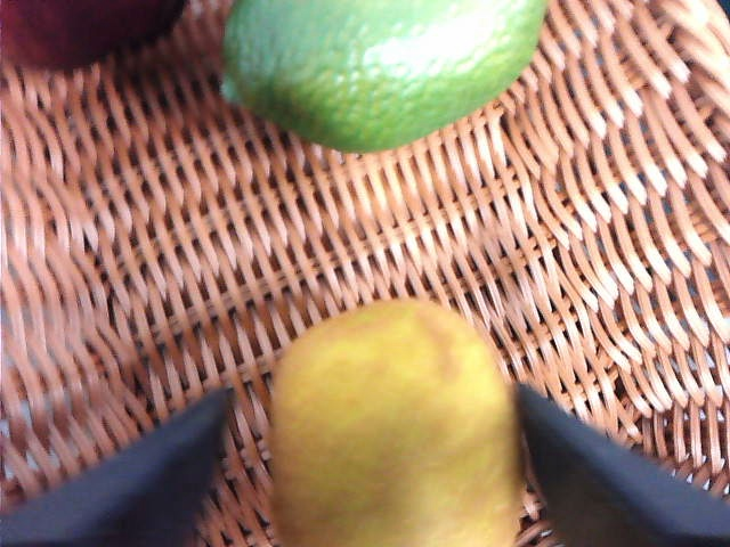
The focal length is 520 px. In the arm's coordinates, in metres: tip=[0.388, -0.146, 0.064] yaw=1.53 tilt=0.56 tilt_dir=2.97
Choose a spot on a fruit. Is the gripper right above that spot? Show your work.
Fruit: pixel (396, 447)
Where the gripper would land: (377, 398)
Error right in the picture ≈ 0.001 m
Error up in the picture ≈ -0.008 m
Picture right, in the arm's axes = (cos(yaw), sin(yaw)) = (cos(1.53), sin(1.53)) = (0.041, 0.999)
Picture up, in the arm's axes = (-sin(yaw), cos(yaw)) = (-0.999, 0.041)
Move = error right * picture right + error up * picture up = 0.001 * (0.041, 0.999) + (-0.008) * (-0.999, 0.041) = (0.008, 0.001) m
Target = tip + move = (0.388, -0.146) + (0.008, 0.001) = (0.396, -0.145) m
Distance to move = sqrt(0.008^2 + 0.001^2) = 0.008 m
Lined up (within 0.02 m)? 0.008 < 0.02, so yes
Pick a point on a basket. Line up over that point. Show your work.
Basket: pixel (180, 236)
Where the gripper would land: (377, 398)
Error right in the picture ≈ -0.055 m
Error up in the picture ≈ 0.046 m
Picture right, in the arm's axes = (cos(yaw), sin(yaw)) = (cos(1.53), sin(1.53)) = (0.041, 0.999)
Picture up, in the arm's axes = (-sin(yaw), cos(yaw)) = (-0.999, 0.041)
Move = error right * picture right + error up * picture up = -0.055 * (0.041, 0.999) + 0.046 * (-0.999, 0.041) = (-0.048, -0.053) m
Target = tip + move = (0.388, -0.146) + (-0.048, -0.053) = (0.340, -0.199) m
Distance to move = sqrt((-0.048)^2 + (-0.053)^2) = 0.072 m
Already lined up (within 0.02 m)? 0.072 >= 0.02, so no
